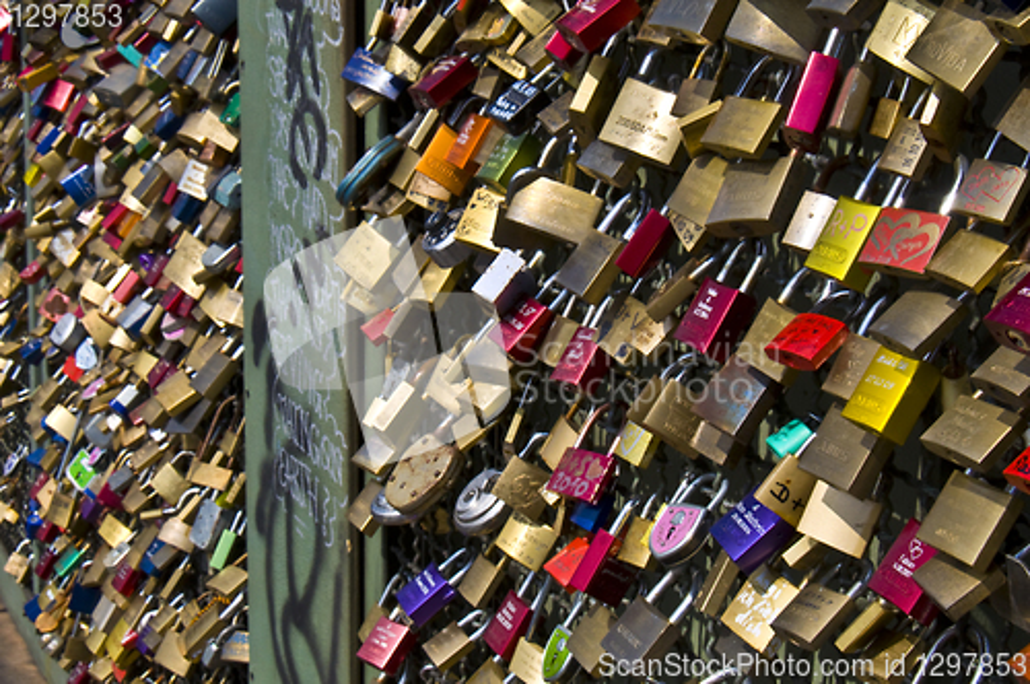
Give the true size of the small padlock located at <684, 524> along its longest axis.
I'd guess 0.056 meters.
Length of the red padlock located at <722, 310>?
Estimated 0.066 meters.
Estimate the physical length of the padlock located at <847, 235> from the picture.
Approximately 0.061 meters.
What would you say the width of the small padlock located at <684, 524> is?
That'd be about 0.028 meters.
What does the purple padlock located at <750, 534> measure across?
Best guess: 0.040 meters.
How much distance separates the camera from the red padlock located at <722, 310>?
Somewhere near 0.718 meters.
